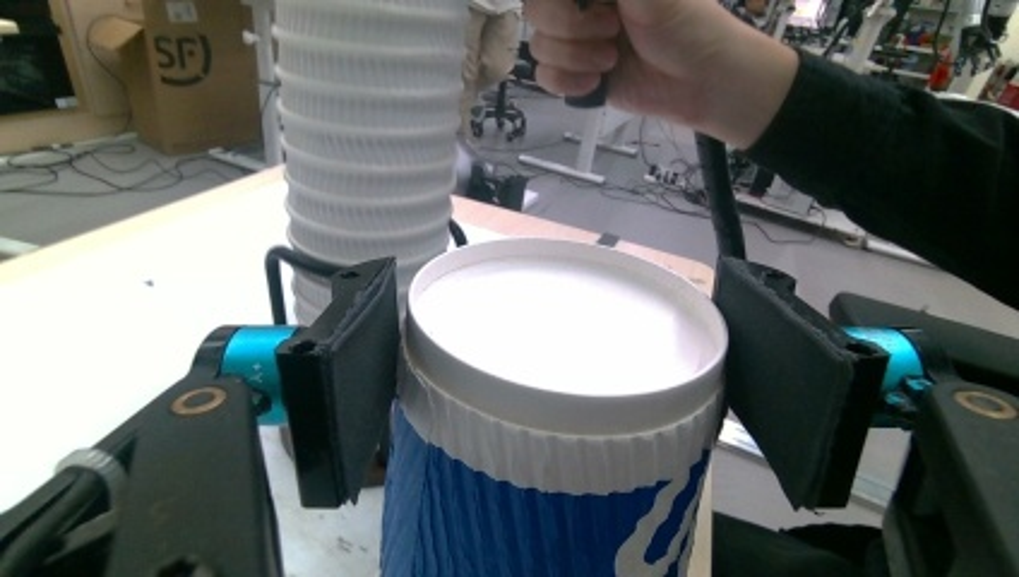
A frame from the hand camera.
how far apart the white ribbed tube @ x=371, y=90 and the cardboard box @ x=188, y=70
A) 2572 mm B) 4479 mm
A) 2572 mm
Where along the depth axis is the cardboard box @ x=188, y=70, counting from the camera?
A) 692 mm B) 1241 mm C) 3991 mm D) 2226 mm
D) 2226 mm
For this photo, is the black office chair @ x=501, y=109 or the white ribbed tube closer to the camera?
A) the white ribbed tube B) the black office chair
A) the white ribbed tube
